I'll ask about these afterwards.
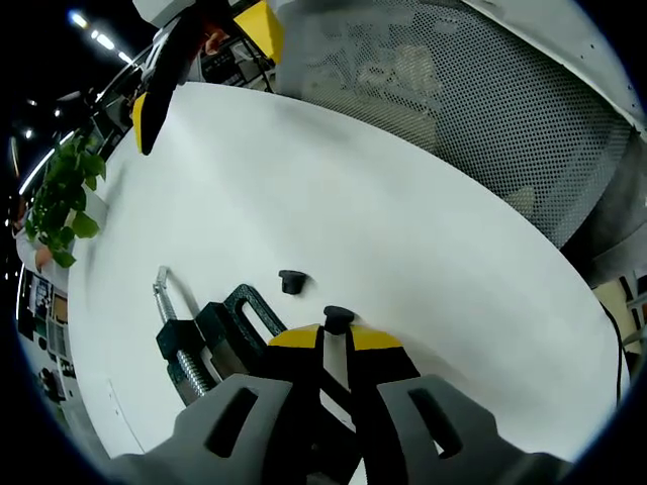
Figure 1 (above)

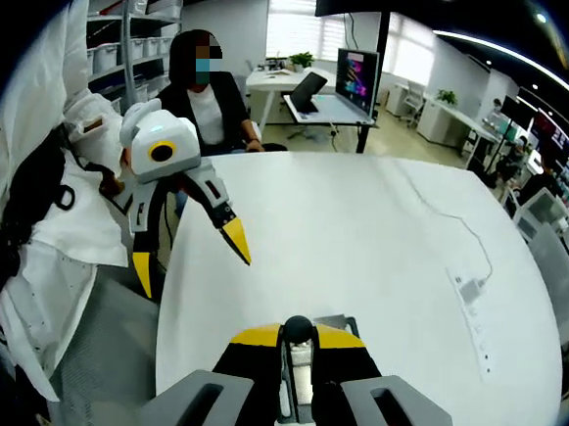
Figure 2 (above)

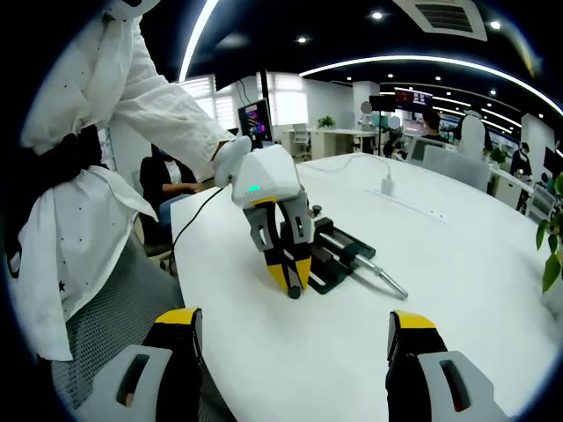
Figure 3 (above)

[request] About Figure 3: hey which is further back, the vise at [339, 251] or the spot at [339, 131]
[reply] the spot at [339, 131]
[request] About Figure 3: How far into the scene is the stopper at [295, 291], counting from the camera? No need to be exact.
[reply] 25 centimeters
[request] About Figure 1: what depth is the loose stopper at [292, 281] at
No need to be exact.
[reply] 14 centimeters
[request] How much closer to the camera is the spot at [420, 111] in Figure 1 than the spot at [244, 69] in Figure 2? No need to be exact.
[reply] 296 centimeters
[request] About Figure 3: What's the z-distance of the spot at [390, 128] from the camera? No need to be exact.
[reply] 322 centimeters
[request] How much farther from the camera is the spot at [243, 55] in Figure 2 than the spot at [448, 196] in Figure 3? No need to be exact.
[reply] 243 centimeters
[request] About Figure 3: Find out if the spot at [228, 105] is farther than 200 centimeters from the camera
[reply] yes
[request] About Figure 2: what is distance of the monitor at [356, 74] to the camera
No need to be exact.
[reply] 58 centimeters
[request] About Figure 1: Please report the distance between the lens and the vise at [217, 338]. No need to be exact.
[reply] 12 centimeters
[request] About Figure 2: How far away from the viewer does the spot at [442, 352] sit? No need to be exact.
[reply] 22 centimeters
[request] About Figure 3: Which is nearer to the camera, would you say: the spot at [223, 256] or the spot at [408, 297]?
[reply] the spot at [408, 297]
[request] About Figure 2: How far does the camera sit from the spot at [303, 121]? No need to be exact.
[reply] 57 centimeters
